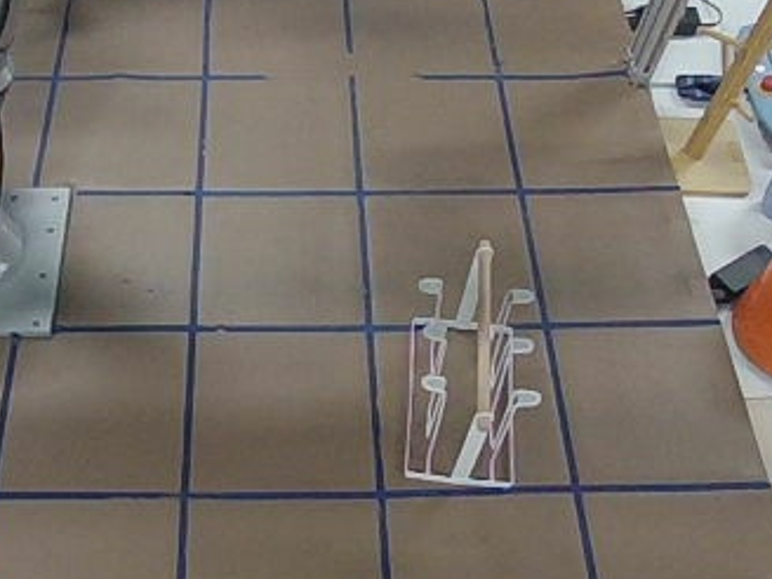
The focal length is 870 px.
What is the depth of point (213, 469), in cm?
108.0
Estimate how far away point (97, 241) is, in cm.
125.7
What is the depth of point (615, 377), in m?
1.138
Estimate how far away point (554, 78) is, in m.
1.409
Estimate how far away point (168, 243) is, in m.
1.254
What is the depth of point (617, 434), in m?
1.096
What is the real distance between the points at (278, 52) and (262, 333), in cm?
55.2
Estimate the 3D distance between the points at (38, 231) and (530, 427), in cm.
72.9
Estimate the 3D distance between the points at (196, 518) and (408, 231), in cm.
52.3
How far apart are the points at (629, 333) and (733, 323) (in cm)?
19.2
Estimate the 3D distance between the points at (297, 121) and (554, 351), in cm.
54.3
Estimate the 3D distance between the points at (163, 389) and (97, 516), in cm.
18.7
